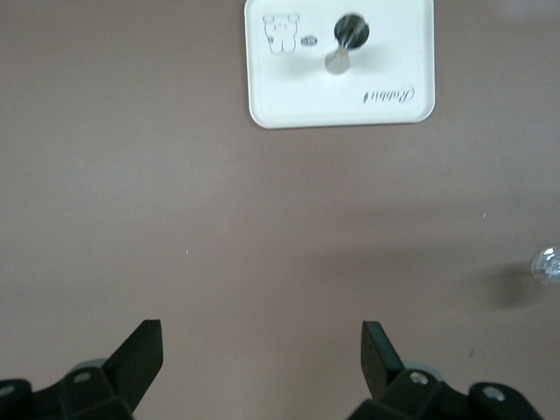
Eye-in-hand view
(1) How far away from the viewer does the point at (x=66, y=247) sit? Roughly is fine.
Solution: 0.57m
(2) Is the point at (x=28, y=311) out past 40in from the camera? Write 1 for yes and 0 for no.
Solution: 0
